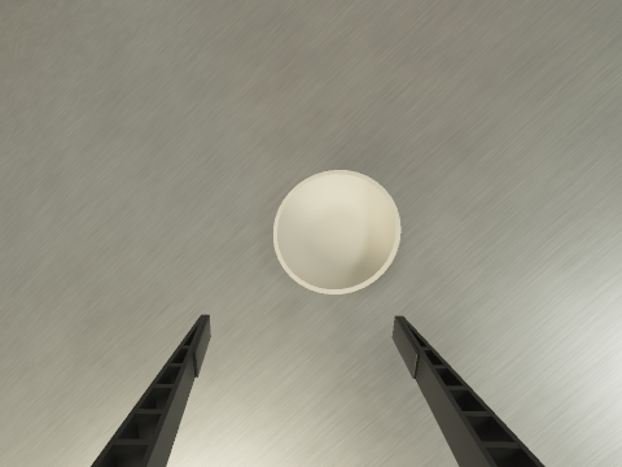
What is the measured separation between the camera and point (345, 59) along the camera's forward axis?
0.283m

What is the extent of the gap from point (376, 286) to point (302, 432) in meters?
0.107

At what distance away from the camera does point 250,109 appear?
0.293 m

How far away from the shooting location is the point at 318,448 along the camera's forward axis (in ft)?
0.730

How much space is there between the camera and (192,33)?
32.9 cm

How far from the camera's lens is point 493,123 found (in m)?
0.245

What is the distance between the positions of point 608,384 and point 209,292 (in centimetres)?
24.8

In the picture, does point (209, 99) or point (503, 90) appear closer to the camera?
point (503, 90)

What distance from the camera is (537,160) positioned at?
234mm

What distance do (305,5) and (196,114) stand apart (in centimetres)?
13.5

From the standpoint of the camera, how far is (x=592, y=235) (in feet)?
0.715

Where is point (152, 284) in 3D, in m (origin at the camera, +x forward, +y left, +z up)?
(0.276, 0.132, -0.042)

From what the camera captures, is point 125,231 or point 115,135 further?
point 115,135

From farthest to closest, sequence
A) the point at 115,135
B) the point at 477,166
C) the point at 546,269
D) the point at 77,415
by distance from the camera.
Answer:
the point at 115,135 > the point at 77,415 > the point at 477,166 > the point at 546,269

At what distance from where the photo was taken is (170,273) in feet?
0.902

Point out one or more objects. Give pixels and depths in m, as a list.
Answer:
- bowl (337, 231): 0.248 m

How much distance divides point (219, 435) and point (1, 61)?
501 millimetres

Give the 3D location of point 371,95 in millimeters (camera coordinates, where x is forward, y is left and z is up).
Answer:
(271, -45, 106)
